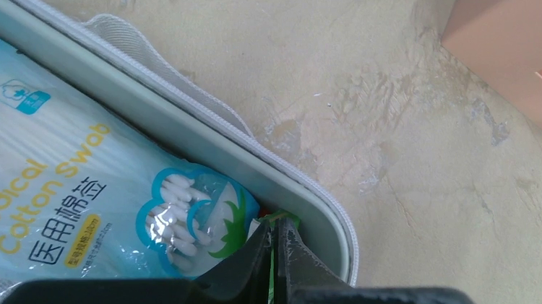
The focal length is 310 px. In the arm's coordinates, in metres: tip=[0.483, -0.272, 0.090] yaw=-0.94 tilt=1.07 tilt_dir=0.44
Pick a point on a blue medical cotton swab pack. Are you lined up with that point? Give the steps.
Blue medical cotton swab pack: at (71, 206)
Where the gripper would land if lowered straight down: (249, 230)
Error right in the image: about -0.088 m
Error up in the image: about 0.006 m
Image right, in the arm's axes = (cos(yaw), sin(yaw)) = (cos(-0.94), sin(-0.94)) = (0.590, -0.808)
Image up, in the arm's axes = (-sin(yaw), cos(yaw)) = (0.808, 0.590)
Move = error right * image right + error up * image up = -0.088 * (0.590, -0.808) + 0.006 * (0.808, 0.590) = (-0.047, 0.075) m
Target = tip + move = (0.483, -0.272) + (-0.047, 0.075) = (0.436, -0.197) m
Length of the move = sqrt((-0.047)^2 + 0.075^2) = 0.089 m
Lined up (within 0.02 m)? 0.089 >= 0.02, so no
